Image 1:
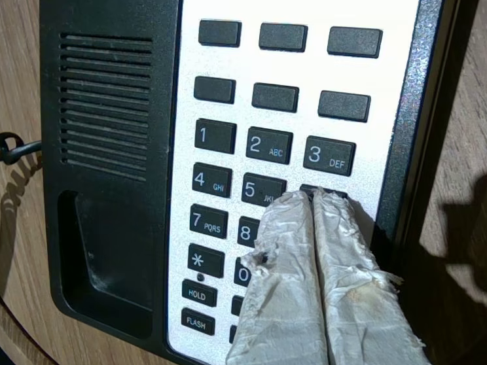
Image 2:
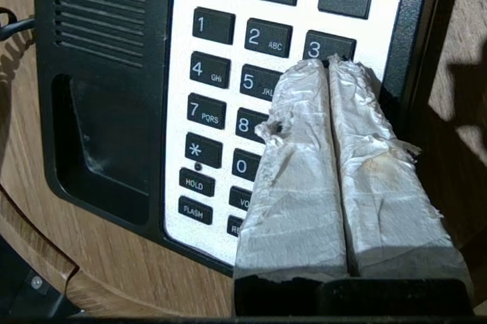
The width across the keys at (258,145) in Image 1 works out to 0.01 m.
